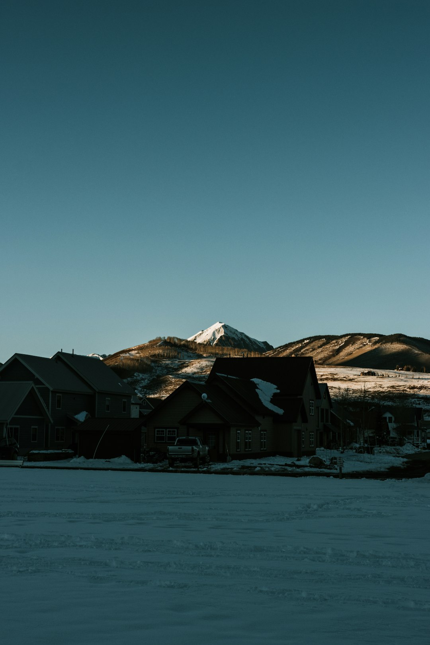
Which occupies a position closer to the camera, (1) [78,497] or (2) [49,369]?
(1) [78,497]

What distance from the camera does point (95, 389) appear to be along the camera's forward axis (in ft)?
214

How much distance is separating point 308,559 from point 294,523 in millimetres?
4820

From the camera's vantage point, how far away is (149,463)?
157 feet

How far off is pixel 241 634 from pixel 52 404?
53962mm

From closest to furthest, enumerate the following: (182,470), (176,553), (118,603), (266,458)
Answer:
1. (118,603)
2. (176,553)
3. (182,470)
4. (266,458)

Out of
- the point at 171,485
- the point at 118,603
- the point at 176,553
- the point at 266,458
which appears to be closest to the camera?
the point at 118,603

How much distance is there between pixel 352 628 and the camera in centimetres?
754

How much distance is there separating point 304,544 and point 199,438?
3419 cm

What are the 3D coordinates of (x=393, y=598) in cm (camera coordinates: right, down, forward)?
(239, 370, 886)

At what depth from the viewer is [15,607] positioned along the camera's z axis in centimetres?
816

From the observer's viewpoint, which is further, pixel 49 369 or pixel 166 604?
pixel 49 369

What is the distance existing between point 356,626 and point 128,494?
676 inches

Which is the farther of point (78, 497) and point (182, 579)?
point (78, 497)

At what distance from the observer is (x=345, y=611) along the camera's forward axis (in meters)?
8.21

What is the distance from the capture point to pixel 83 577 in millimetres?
9891

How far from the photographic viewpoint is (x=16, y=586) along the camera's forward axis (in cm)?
927

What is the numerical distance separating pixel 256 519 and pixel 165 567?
21.6 feet

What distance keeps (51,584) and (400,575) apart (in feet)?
17.4

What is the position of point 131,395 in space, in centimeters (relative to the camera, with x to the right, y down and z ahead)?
(-936, 820, 7375)

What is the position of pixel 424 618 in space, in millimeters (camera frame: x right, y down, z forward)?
(2523, 3563, 7949)

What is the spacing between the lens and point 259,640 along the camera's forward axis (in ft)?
23.3

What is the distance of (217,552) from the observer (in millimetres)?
12164
